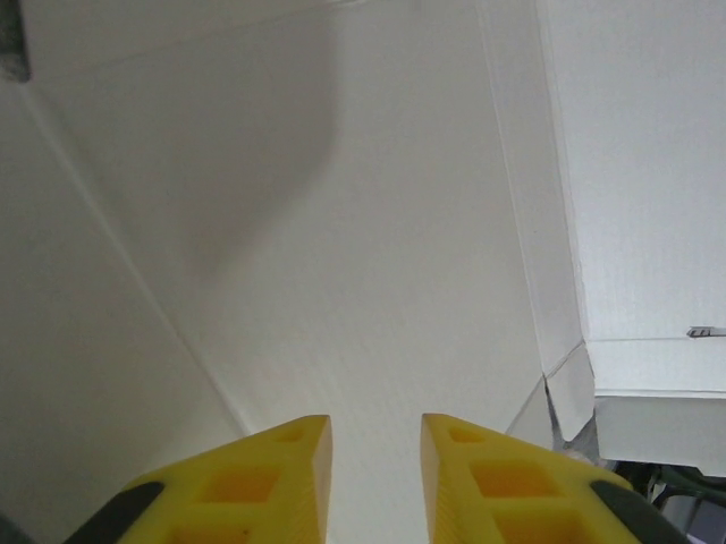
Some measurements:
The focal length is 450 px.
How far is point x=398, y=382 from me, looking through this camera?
Approximately 15.1 cm
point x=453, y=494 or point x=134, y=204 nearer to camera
Point x=453, y=494
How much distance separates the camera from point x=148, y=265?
Approximately 9.0 cm
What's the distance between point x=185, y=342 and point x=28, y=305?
Approximately 3.0 cm
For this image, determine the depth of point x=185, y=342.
Approximately 9.7 cm
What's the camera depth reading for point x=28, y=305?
Approximately 7.7 cm
